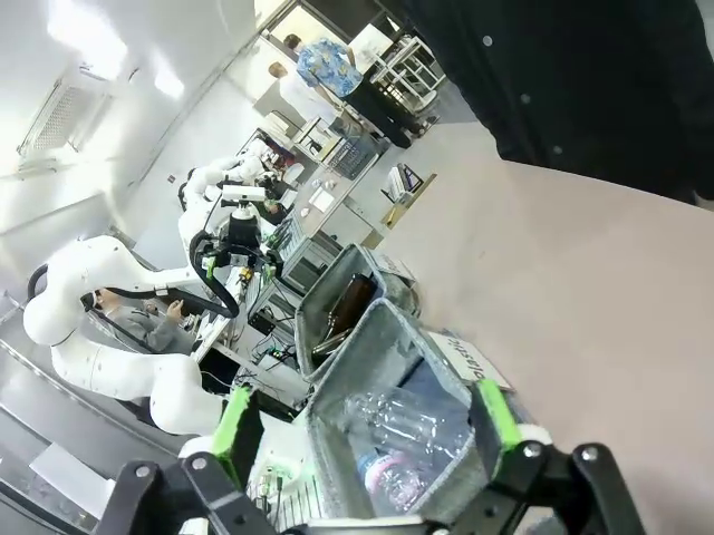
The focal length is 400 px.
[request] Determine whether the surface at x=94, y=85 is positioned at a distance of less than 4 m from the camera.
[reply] Yep.
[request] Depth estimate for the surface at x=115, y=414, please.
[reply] Approximately 3.08 m.
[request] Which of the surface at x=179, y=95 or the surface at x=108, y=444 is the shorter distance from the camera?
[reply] The surface at x=108, y=444.
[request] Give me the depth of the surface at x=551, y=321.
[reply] Approximately 0.43 m.
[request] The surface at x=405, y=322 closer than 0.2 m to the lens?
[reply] Nope.
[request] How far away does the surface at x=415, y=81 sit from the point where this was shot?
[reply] Approximately 4.66 m.
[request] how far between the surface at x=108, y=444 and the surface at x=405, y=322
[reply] Approximately 3.58 m.
